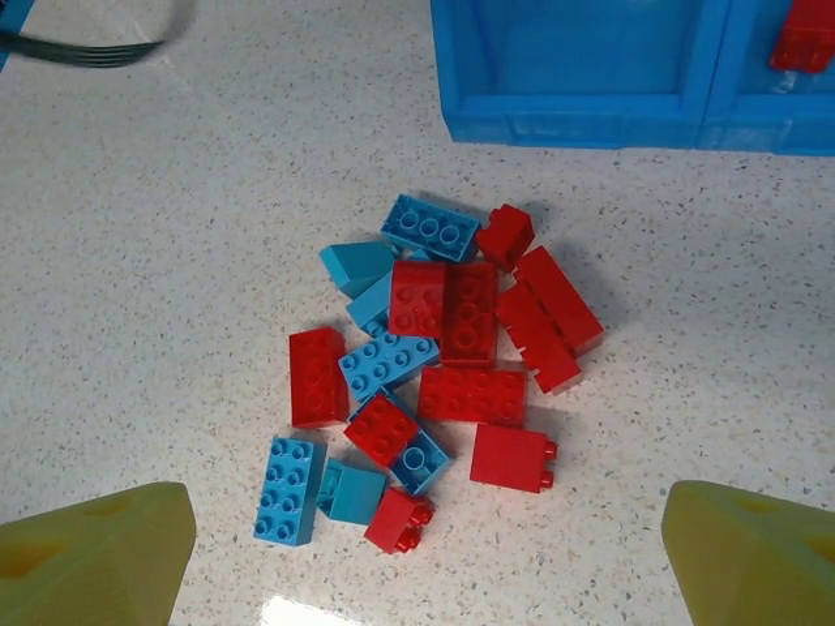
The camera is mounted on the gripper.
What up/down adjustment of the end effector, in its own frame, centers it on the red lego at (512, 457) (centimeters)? 11.8 cm down
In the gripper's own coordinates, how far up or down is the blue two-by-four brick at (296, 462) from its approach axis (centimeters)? 15.6 cm down
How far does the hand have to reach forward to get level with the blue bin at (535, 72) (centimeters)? 35.1 cm
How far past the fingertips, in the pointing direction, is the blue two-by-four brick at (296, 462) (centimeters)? 18.4 cm
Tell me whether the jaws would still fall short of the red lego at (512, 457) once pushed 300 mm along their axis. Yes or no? no
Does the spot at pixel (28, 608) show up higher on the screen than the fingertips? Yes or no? no
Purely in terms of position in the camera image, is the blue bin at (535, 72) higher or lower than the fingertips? higher
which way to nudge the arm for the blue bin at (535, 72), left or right right
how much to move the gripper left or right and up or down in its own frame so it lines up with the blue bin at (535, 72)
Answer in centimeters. 8.3 cm right and 6.9 cm up
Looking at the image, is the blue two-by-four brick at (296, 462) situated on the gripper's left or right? left
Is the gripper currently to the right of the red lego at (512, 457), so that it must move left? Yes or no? no
